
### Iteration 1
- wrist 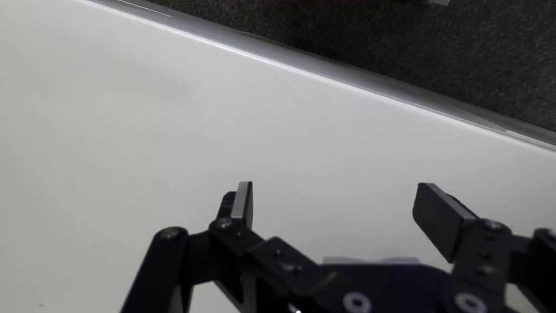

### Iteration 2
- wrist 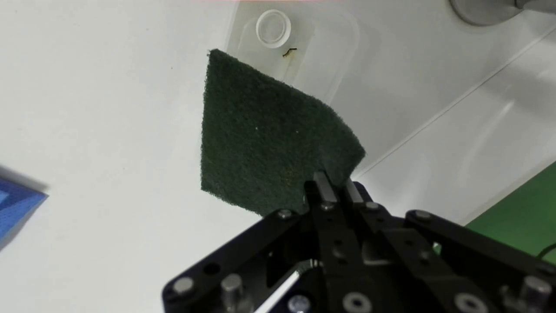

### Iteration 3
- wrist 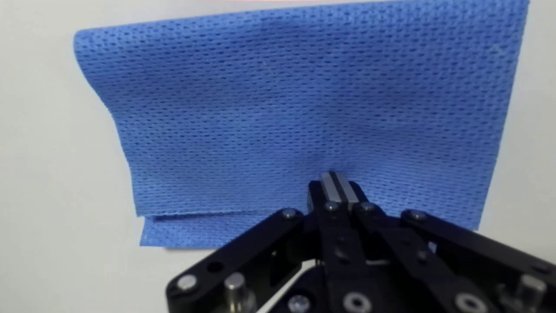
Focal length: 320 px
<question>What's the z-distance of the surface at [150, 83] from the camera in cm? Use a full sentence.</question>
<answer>From the lens, the surface at [150, 83] is about 14.7 cm away.</answer>
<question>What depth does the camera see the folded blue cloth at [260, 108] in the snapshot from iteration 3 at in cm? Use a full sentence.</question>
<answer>The distance from the camera to the folded blue cloth at [260, 108] in the snapshot from iteration 3 is 15.3 cm.</answer>
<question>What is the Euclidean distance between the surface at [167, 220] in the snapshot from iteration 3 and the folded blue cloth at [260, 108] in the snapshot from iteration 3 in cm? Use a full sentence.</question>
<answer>Going straight from the surface at [167, 220] in the snapshot from iteration 3 to the folded blue cloth at [260, 108] in the snapshot from iteration 3 covers 9.7 cm.</answer>
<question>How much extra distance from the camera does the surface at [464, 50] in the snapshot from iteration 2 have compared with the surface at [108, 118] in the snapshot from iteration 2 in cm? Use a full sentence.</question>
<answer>Compared with the surface at [108, 118] in the snapshot from iteration 2, the surface at [464, 50] in the snapshot from iteration 2 is farther from the lens by 14.3 cm.</answer>
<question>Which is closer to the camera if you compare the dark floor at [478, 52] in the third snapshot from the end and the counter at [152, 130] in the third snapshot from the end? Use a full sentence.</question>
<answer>For the dark floor at [478, 52] in the third snapshot from the end versus the counter at [152, 130] in the third snapshot from the end, closer to the camera is the counter.</answer>
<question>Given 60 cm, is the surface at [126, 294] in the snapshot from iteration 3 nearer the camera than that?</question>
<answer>Yes.</answer>
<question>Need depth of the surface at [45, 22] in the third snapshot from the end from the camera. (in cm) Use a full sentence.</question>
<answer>The z-distance from the camera to the surface at [45, 22] in the third snapshot from the end is 28.2 cm.</answer>
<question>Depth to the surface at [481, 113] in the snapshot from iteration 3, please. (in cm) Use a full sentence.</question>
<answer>The distance between the camera and the surface at [481, 113] in the snapshot from iteration 3 comes out to 14.4 cm.</answer>
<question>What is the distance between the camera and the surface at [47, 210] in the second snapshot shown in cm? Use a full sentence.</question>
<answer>Measured from the camera, the surface at [47, 210] in the second snapshot shown is 32.4 cm away.</answer>
